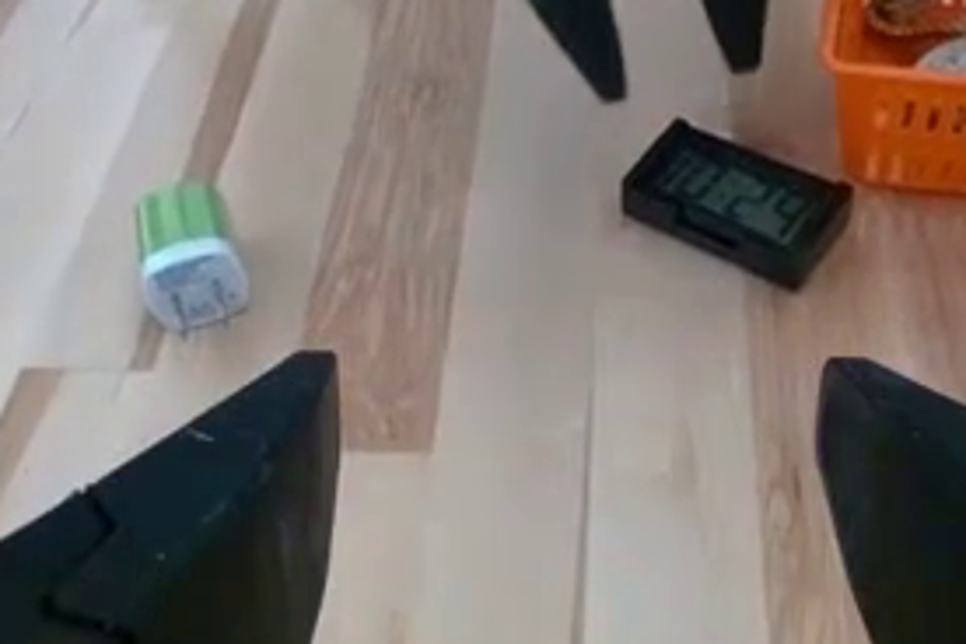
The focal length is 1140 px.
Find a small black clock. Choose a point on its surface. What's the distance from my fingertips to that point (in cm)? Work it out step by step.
Where the fingertips would meet: pixel (586, 402), depth ≈ 10.9 cm
Small black clock: pixel (708, 190), depth ≈ 35.2 cm
Ahead = object depth - fingertip depth = 35.2 - 10.9 = 24.3 cm
Right of the fingertips ≈ 6.1 cm
Down from the fingertips ≈ -2.4 cm
Distance = sqrt(ahead^2 + right^2 + down^2) = sqrt(24.3^2 + 6.1^2 + (-2.4)^2) = 25.2 cm
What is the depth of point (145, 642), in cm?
6.1
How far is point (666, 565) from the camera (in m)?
0.283
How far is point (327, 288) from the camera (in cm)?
36.0
